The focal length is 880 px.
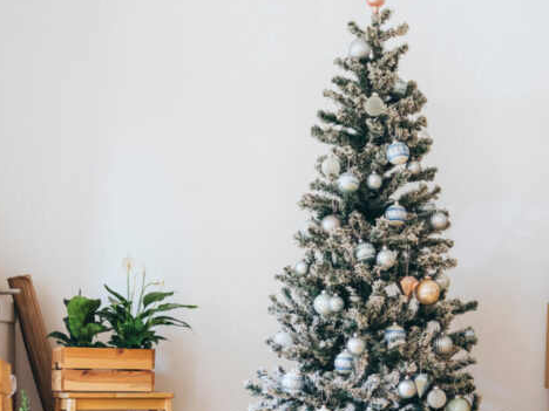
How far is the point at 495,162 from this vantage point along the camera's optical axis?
138 inches

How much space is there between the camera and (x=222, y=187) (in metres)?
3.60

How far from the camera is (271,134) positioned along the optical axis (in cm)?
360

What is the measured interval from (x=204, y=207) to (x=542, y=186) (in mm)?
1358

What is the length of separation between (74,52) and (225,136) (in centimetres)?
69

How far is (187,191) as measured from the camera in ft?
11.8

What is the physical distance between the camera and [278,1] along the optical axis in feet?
12.0

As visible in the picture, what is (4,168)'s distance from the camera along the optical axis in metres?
3.67

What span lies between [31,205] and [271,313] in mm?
1086

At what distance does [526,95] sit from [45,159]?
1.94 meters

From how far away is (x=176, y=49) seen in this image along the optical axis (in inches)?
145

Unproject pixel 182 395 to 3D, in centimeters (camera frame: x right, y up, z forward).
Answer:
(-36, -74, 350)

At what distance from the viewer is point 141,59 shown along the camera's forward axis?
12.1 feet

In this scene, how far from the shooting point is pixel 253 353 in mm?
3496

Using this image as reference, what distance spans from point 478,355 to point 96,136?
5.74ft

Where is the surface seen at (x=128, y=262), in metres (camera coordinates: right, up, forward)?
(-0.53, -0.21, 3.36)

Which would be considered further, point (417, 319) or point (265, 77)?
point (265, 77)

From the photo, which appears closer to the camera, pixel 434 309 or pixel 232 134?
pixel 434 309

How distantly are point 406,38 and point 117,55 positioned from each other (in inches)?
45.6

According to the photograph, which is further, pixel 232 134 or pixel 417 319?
pixel 232 134

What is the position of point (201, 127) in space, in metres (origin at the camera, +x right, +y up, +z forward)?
(-0.29, 0.31, 3.63)
